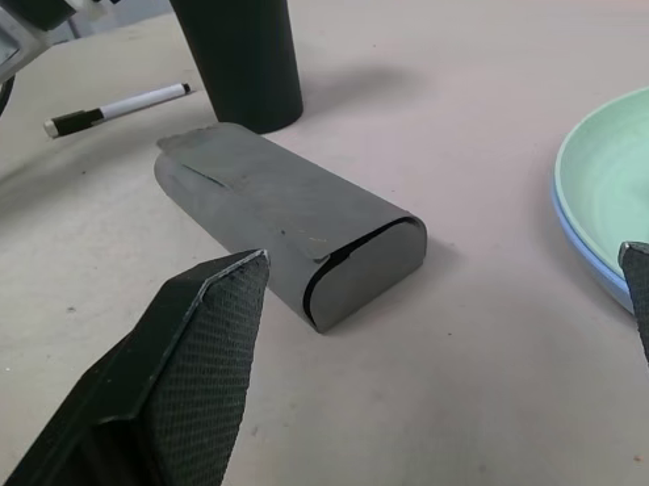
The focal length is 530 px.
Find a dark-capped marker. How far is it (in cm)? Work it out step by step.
Pixel: (120, 105)
Opposite edges: (47, 130), (191, 89)
Apparent size = sqrt((191 - 47)**2 + (130 - 89)**2) = 150 px
Physical size ~ 11.0 cm
Distance from the camera = focal length * physical size / apparent size = 530 * 11.0 / 150 = 38.9 cm
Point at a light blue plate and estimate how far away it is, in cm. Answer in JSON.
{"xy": [576, 234], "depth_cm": 18.4}
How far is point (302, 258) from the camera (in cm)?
19.4
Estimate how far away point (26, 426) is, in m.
0.184
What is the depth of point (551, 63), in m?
0.392
